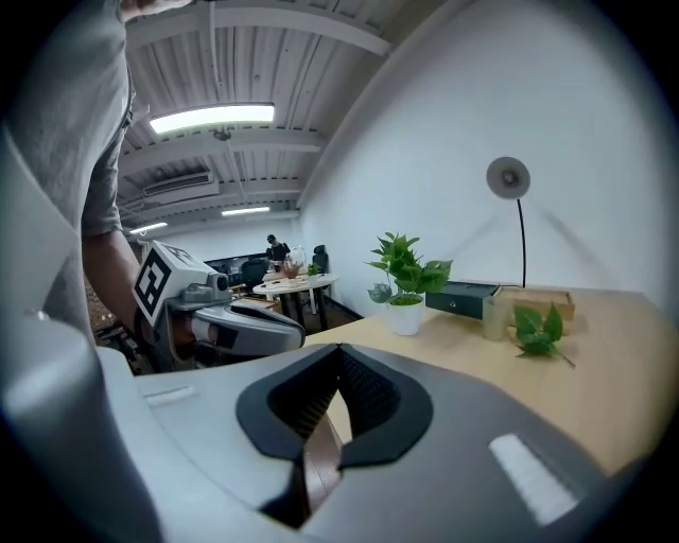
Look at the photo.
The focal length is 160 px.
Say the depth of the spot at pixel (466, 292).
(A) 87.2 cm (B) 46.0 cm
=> B
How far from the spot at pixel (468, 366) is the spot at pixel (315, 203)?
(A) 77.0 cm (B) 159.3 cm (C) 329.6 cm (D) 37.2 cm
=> C
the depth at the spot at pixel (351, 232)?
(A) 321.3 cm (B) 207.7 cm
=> B
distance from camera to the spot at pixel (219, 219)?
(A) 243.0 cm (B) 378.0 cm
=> B
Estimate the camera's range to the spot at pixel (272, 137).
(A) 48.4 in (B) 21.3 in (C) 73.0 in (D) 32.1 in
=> C
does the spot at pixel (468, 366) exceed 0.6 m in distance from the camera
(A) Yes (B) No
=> B
